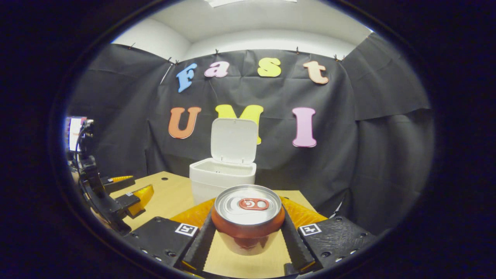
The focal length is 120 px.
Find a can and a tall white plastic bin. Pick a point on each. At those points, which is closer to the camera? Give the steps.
Can: pixel (247, 210), depth ≈ 8.9 cm
Tall white plastic bin: pixel (240, 129), depth ≈ 48.3 cm
Compare the depths: 8.9 < 48.3
Closer: can
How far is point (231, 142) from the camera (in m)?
0.490
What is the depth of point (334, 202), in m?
0.690
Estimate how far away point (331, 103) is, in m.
0.691
